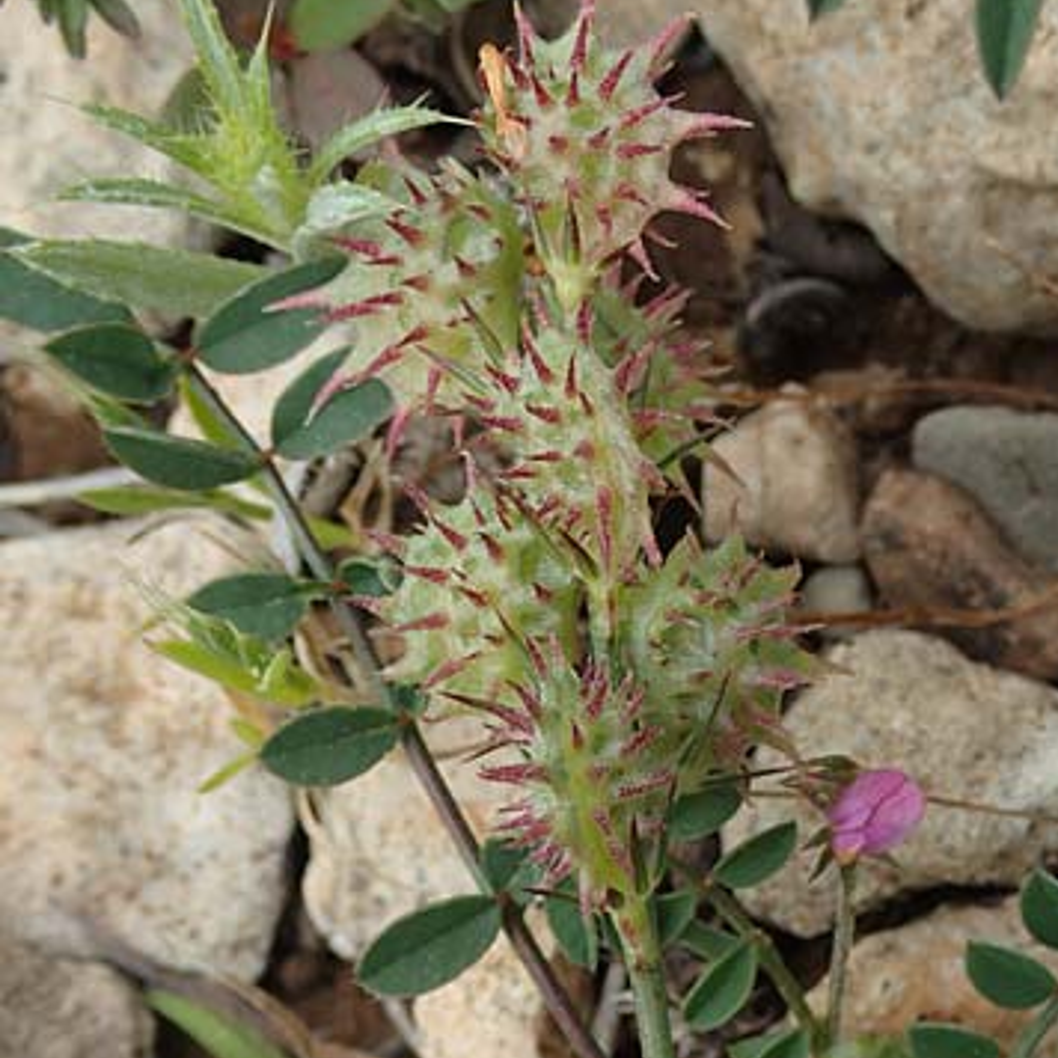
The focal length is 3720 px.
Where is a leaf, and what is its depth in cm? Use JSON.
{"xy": [141, 274], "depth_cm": 21.2}
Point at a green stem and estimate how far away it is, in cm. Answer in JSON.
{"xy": [527, 937], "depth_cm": 21.7}
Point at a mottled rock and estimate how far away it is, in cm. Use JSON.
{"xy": [952, 762], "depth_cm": 24.6}
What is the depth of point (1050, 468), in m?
0.258
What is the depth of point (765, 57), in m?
0.261
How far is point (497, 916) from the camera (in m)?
0.219
